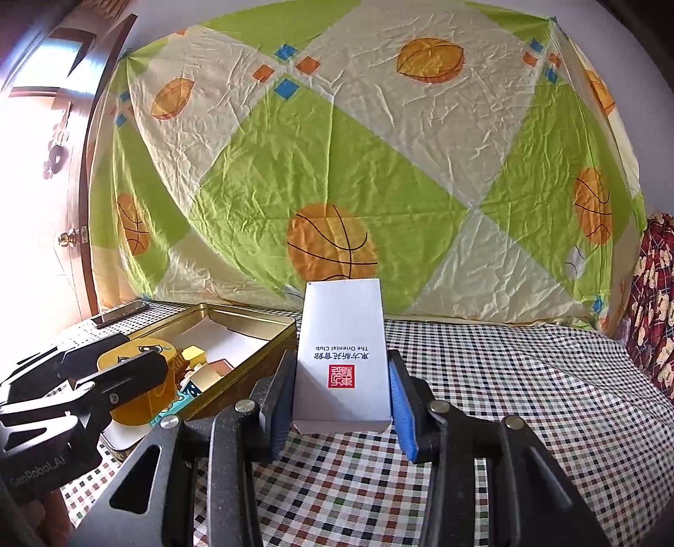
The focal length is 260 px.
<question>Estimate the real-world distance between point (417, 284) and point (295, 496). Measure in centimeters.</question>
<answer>35.8 centimeters or so.</answer>
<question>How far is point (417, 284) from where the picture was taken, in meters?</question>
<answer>About 0.419 meters from the camera.</answer>
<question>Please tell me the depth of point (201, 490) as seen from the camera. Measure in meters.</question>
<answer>Estimated at 0.131 meters.</answer>
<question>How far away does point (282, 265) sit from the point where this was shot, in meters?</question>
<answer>I'd say 0.447 meters.</answer>
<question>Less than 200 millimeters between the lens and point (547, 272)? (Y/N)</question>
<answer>N.</answer>
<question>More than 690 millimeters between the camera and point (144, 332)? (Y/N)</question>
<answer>N.</answer>
